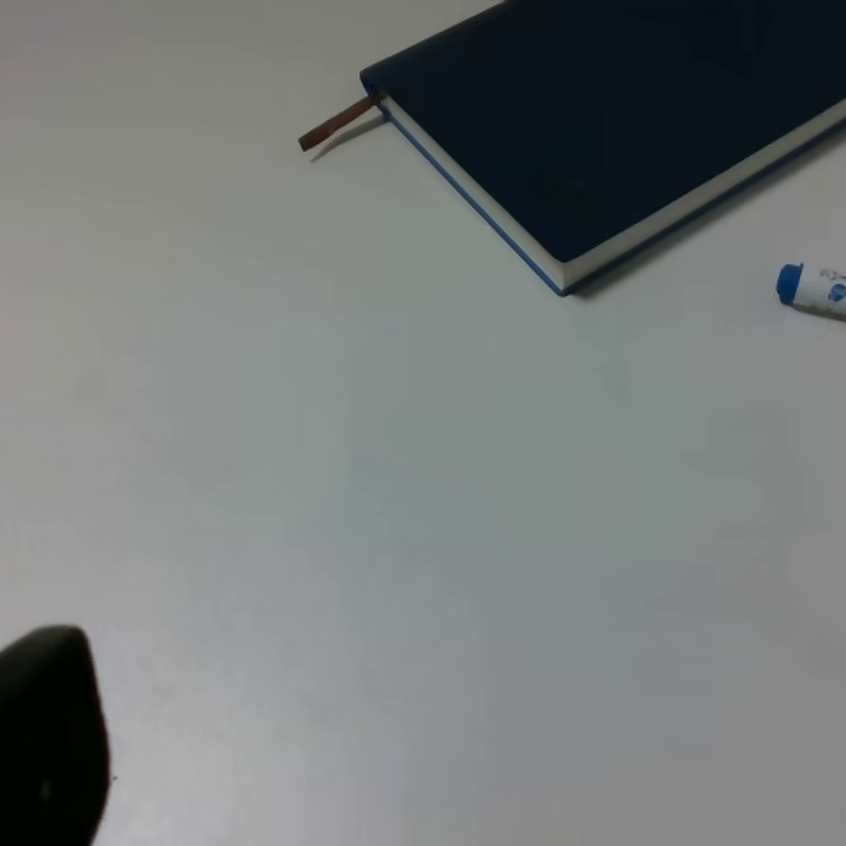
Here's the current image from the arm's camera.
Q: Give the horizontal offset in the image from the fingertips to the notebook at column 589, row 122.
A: 3.9 cm to the right
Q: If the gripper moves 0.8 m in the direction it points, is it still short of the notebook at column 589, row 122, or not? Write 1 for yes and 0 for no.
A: 0
